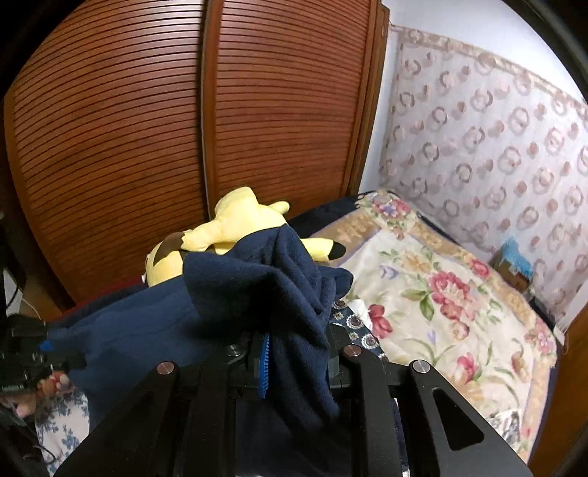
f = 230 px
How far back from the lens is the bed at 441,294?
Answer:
Roughly 645 millimetres from the viewpoint.
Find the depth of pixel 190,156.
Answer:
697 millimetres from the camera.
